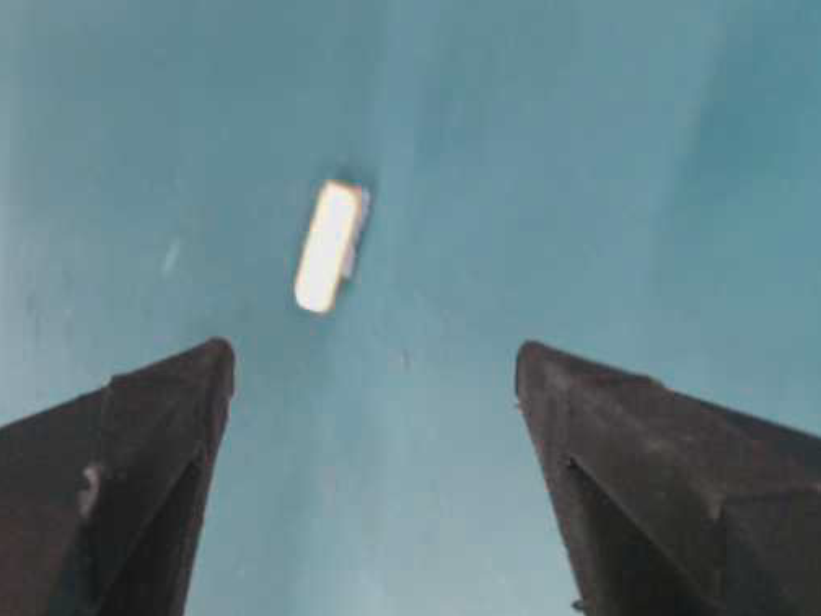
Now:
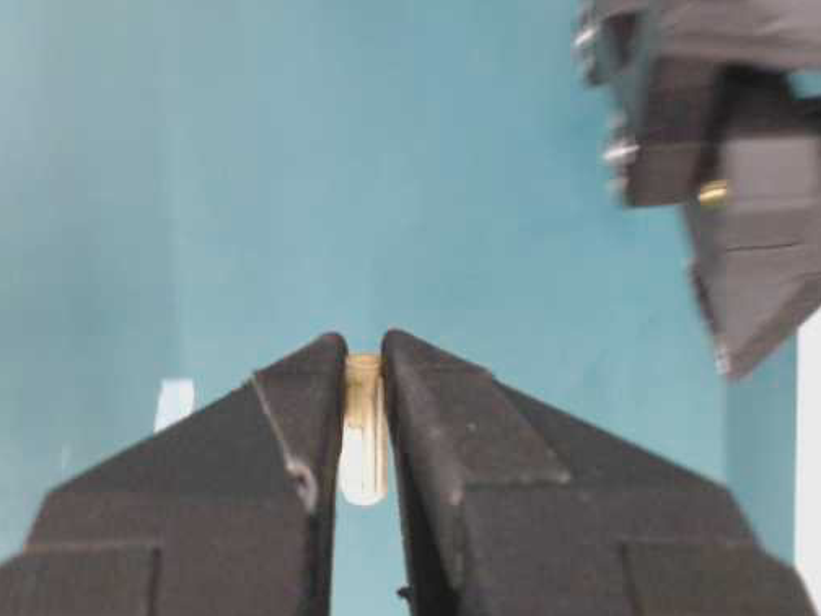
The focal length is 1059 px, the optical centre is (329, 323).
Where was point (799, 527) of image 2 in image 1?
out of view
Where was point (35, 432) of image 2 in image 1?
[134, 213]
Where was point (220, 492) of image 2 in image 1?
on the gripper
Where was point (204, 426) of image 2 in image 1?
on the gripper
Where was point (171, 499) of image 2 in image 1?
on the gripper
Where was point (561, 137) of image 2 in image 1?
out of view
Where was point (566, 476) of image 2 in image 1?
on the gripper
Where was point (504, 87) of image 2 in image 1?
out of view
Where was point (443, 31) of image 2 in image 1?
out of view
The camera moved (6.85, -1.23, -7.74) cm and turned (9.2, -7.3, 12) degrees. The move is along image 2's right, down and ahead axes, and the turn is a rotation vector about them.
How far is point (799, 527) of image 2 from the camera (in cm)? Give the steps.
In image 1: out of view, so can't triangulate
Depth by eye ≈ 28.8 cm
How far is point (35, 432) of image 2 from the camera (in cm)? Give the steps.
In image 1: (134, 213)
Lens distortion: small
Without the rotation = (134, 213) rotated by (-9.2, 7.3, -12) degrees = (270, 411)
Shift in x = 270 - 35 = 235 px
Pixels from centre = 270 - 329 = -59 px
Depth = (focal length · move right - pixels from centre · move ahead) / shift = (1059 · 6.85 - (-59) · (-7.74)) / 235 = (7254.15 - 456.66) / 235 = 6797.49 / 235 = 28.9 cm
